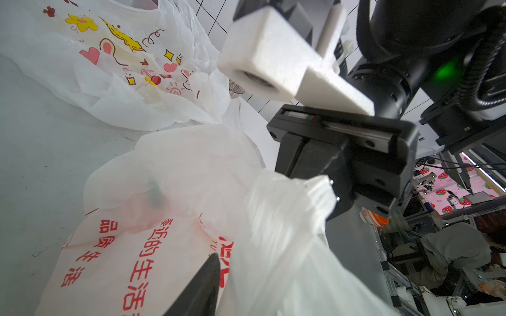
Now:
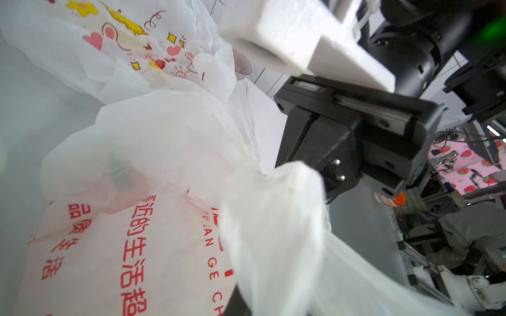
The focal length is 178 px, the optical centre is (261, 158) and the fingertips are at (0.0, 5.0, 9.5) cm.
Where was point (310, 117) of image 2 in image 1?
[301, 141]
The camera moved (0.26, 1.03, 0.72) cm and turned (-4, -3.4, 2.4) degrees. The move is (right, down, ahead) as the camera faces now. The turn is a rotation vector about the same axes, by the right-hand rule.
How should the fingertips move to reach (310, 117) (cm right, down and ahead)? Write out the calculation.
Same point in image 1: (301, 141)
Lens distortion: small
Corrected for the turn = (301, 141) rotated by (4, 3.4, -2.4) degrees = (312, 126)
Parallax in y = 126 − 117 = 9 px, too small to triangulate
Depth ≈ 12.0 cm
Right of the camera ≈ 3.3 cm
Down from the camera ≈ -2.6 cm
From the fingertips = (right, down, depth) − fingertips = (3.3, -2.6, 12.0) − (0.0, 5.0, 9.5) = (3.3, -7.6, 2.5) cm
Between the fingers? no
